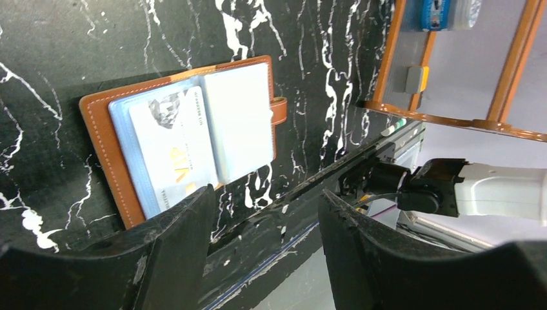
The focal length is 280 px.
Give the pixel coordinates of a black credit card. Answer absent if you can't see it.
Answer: absent
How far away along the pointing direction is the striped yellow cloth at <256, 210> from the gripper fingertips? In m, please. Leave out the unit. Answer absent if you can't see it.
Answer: absent
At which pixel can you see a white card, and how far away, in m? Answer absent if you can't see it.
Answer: <175, 155>, 0.196 m
